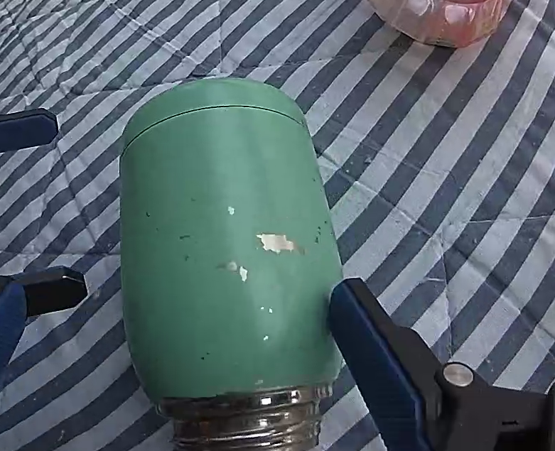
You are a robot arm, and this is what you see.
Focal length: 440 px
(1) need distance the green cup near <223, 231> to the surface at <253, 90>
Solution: Around 0.053 m
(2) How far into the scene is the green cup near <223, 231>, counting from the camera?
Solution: Around 0.123 m
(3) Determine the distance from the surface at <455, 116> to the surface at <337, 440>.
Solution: Around 0.148 m
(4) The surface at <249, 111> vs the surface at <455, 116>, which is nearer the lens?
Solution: The surface at <249, 111>
